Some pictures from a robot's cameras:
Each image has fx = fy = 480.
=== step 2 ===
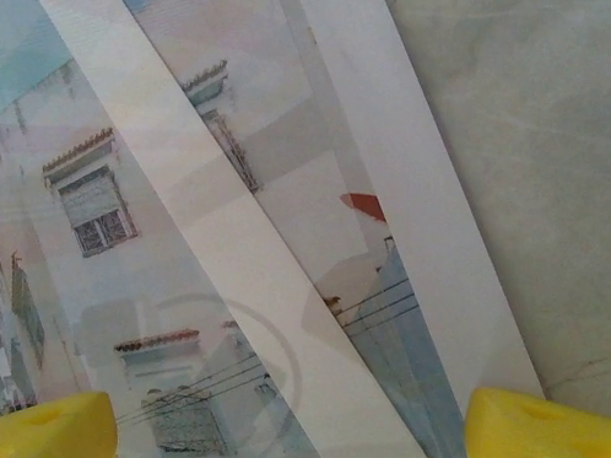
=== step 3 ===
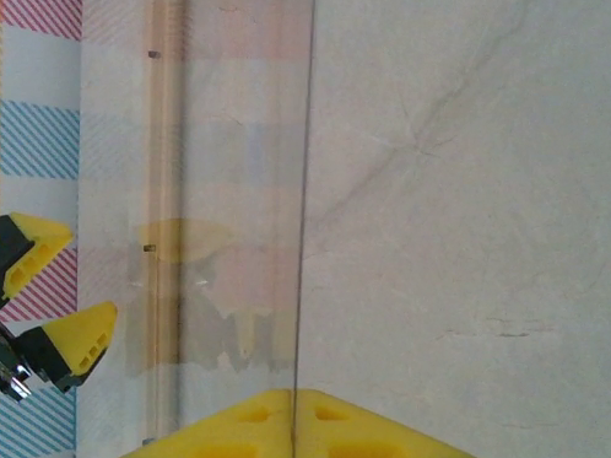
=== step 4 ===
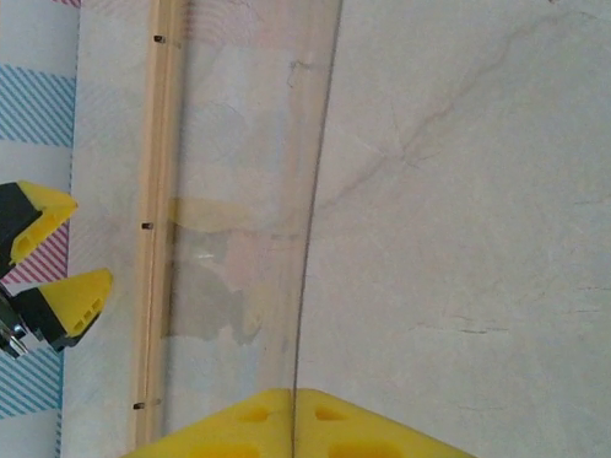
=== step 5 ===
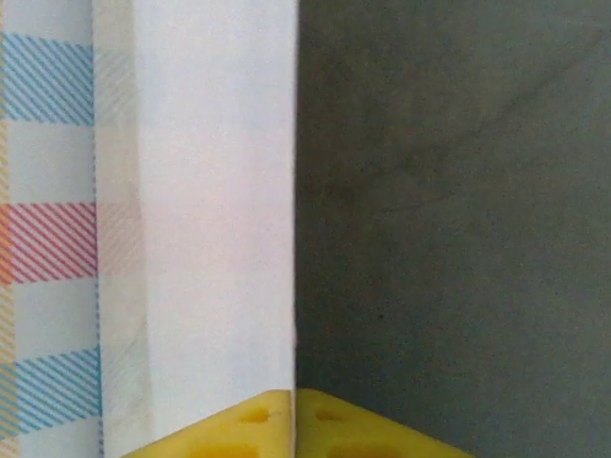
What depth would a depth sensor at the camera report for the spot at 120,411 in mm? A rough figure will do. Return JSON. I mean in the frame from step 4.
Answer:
{"value_mm": 419}
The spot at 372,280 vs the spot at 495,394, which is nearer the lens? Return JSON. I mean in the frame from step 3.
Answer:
{"value": "spot at 495,394"}
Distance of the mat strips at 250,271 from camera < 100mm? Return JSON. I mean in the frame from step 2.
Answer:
{"value": false}
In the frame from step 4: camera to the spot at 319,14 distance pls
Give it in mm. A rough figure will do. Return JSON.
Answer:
{"value_mm": 233}
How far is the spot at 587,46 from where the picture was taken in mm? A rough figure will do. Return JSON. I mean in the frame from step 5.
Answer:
{"value_mm": 121}
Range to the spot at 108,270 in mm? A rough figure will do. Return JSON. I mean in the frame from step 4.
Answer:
{"value_mm": 428}
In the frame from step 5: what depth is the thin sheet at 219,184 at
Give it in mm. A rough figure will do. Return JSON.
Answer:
{"value_mm": 274}
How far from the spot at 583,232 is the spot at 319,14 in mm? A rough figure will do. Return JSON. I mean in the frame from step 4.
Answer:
{"value_mm": 156}
